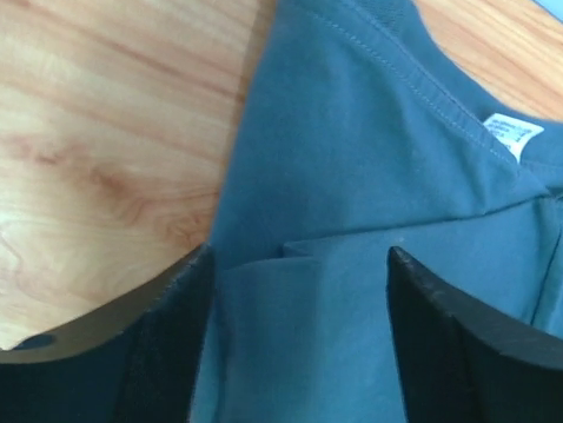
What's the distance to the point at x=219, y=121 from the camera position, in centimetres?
15.4 centimeters or so.

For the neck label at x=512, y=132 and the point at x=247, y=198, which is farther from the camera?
Probably the neck label at x=512, y=132.

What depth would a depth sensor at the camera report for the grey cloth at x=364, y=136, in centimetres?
I'd estimate 16.3 centimeters.

